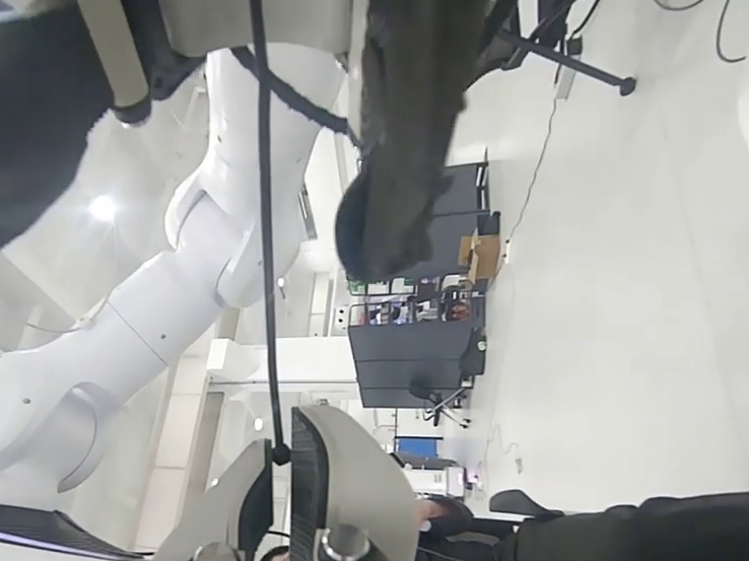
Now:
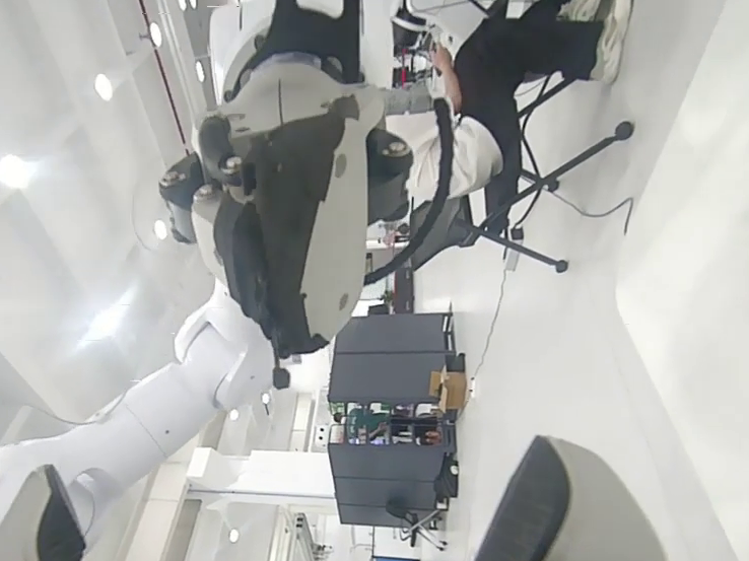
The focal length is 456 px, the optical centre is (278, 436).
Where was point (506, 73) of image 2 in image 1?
out of view
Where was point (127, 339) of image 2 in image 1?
[128, 223]
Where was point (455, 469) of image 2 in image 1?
[482, 344]
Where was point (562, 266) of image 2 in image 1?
[629, 85]
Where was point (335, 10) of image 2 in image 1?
out of view
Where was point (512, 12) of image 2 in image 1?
out of view
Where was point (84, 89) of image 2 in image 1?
out of view
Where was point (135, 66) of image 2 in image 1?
out of view
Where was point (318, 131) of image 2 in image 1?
out of view
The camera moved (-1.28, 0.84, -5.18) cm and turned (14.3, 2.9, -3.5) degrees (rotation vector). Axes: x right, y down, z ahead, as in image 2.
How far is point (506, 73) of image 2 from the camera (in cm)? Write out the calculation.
Match in image 1: out of view, so can't triangulate
Estimated depth: about 200.6 cm
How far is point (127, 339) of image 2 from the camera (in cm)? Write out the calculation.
Match in image 1: (128, 223)
Lens distortion: small
Corrected for the turn = (128, 223) rotated by (-14.3, -2.9, 3.5) degrees = (124, 339)
Disparity in x = 124 - 127 = -3 px, too small to triangulate
Estimated depth: about 515.0 cm
